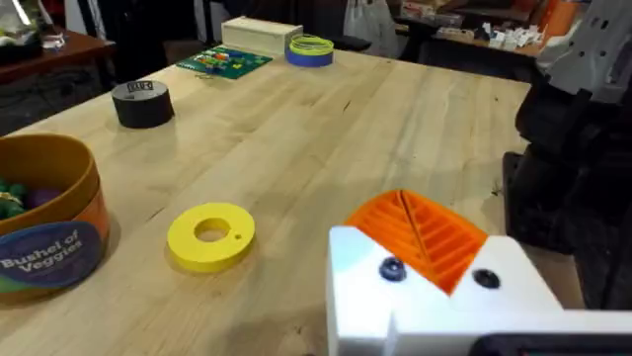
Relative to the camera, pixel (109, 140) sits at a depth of 0.536 meters.
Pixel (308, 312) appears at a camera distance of 0.320 meters.
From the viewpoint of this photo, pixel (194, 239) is 0.363 meters away.
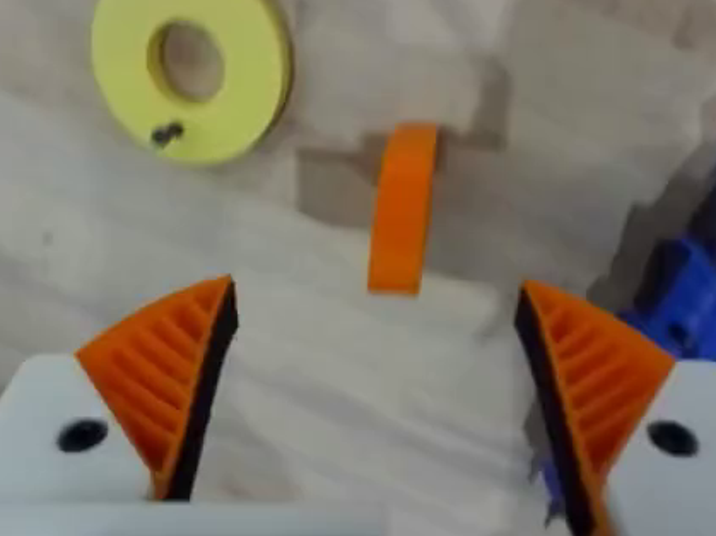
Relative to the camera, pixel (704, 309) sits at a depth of 0.265 meters.
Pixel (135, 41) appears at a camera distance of 0.278 meters.
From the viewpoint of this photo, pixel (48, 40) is 0.300 meters away.
